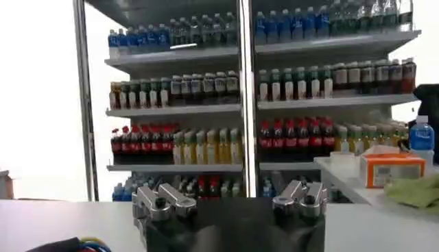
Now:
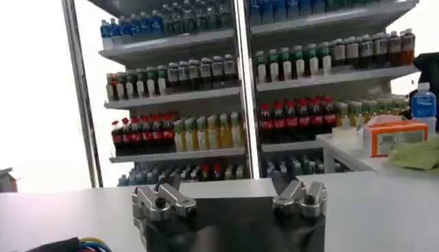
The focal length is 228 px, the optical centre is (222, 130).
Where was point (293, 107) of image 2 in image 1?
[293, 127]
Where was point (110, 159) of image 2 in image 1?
[108, 167]
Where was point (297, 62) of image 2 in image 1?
[299, 83]
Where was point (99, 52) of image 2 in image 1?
[105, 60]
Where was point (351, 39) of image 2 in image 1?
[353, 64]
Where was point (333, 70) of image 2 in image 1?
[334, 93]
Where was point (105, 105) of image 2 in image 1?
[107, 112]
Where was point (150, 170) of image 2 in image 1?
[147, 180]
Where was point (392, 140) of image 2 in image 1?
[388, 172]
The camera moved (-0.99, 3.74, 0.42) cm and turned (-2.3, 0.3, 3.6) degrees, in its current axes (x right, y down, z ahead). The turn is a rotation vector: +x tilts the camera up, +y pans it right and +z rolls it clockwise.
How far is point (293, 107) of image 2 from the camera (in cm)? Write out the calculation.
In image 1: (293, 127)
Lens distortion: small
Corrected for the turn = (293, 127) rotated by (2.3, -0.3, -3.6) degrees = (291, 113)
Disparity in y = 113 - 107 = 6 px, too small to triangulate
Depth by eye ≈ 133.0 cm
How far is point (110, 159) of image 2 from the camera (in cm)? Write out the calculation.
In image 1: (108, 167)
Lens distortion: small
Corrected for the turn = (108, 167) rotated by (2.3, -0.3, -3.6) degrees = (109, 165)
Disparity in y = 165 - 159 = 6 px, too small to triangulate
Depth by eye ≈ 146.9 cm
